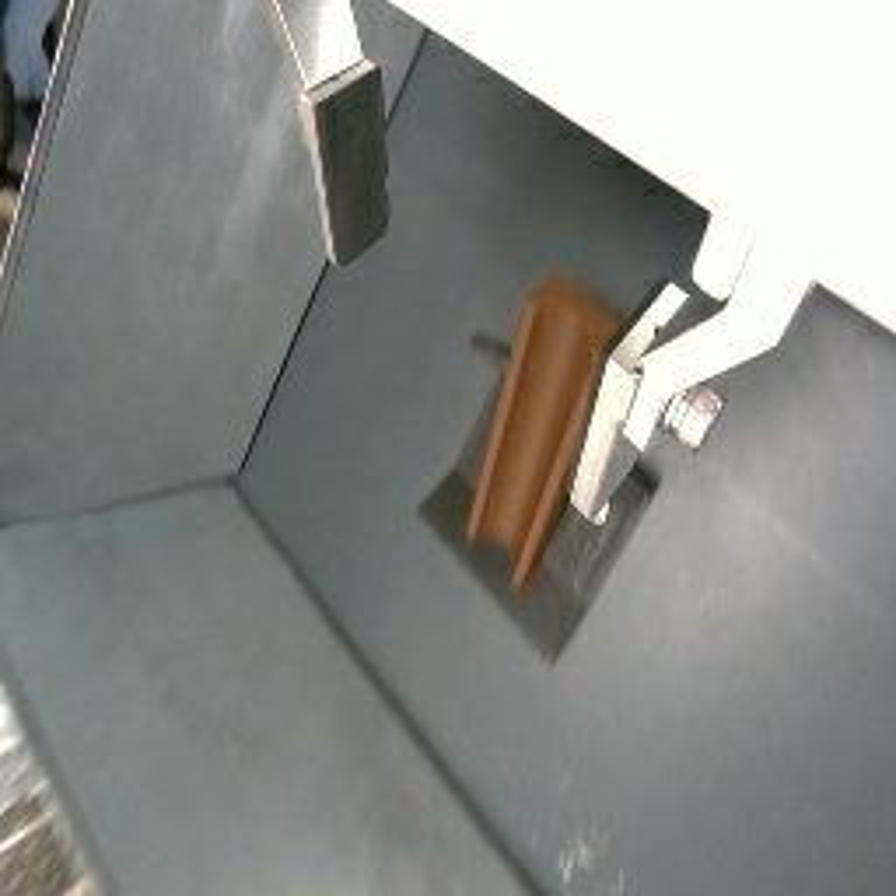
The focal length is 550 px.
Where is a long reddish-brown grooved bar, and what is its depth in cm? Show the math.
Pixel: (533, 428)
Opposite edges: (499, 547), (578, 289)
Apparent size = √((578 − 499)² + (547 − 289)²) = 270 px
Physical size ≈ 15.5 cm
Distance = focal length × physical size / apparent size = 550 × 15.5 / 270 = 31.6 cm
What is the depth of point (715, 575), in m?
0.334
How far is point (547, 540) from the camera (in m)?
0.359
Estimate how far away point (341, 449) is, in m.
0.458
